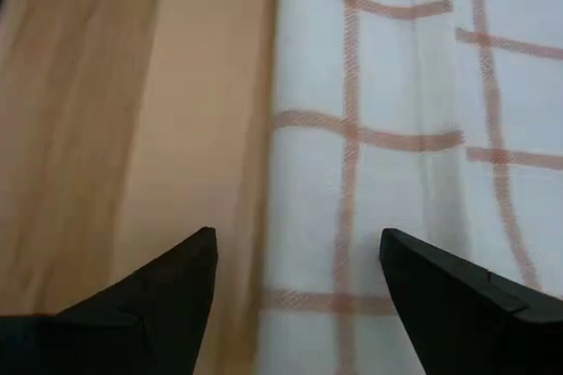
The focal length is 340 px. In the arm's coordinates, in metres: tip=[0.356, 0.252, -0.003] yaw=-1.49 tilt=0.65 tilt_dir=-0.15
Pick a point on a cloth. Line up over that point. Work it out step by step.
Cloth: at (380, 155)
Going straight down, the gripper lands at: (305, 245)
Error right in the image ~ 0.029 m
Error up in the image ~ 0.033 m
Image right, in the arm's axes = (cos(yaw), sin(yaw)) = (cos(-1.49), sin(-1.49)) = (0.081, -0.997)
Image up, in the arm's axes = (-sin(yaw), cos(yaw)) = (0.997, 0.081)
Move = error right * image right + error up * image up = 0.029 * (0.081, -0.997) + 0.033 * (0.997, 0.081) = (0.035, -0.026) m
Goal = tip + move = (0.356, 0.252) + (0.035, -0.026) = (0.391, 0.226) m
Distance to move = sqrt(0.035**2 + (-0.026)**2) = 0.044 m
Lined up before the move (within 0.02 m)? 0.044 >= 0.02, so no
